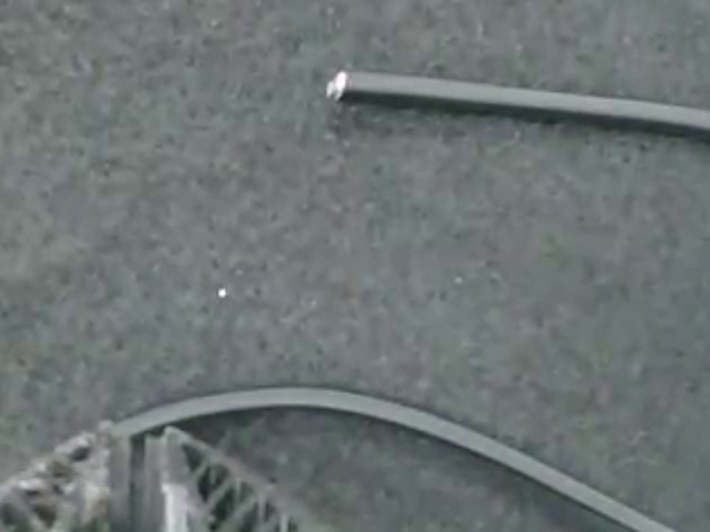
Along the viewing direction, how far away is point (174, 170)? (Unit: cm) approx. 13.5 centimetres
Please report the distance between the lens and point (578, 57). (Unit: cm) approx. 15.5 centimetres
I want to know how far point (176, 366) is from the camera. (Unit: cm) approx. 13.3 centimetres
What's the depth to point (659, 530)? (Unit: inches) approx. 5.8 inches
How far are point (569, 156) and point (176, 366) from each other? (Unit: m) approx. 0.063 metres
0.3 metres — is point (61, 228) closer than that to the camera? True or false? true
